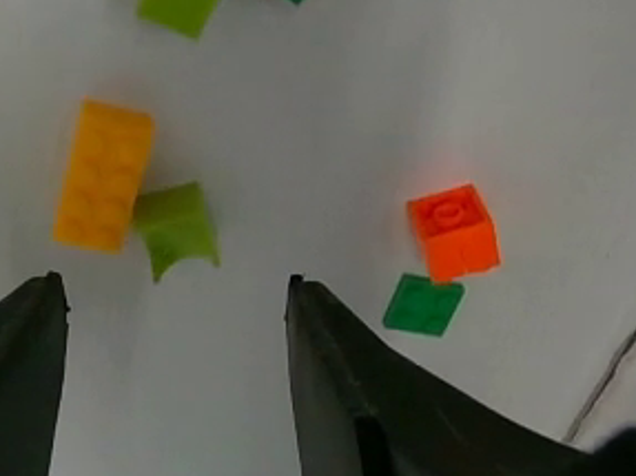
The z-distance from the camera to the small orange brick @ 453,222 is 0.193 meters.
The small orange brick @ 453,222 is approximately 0.016 meters in width.
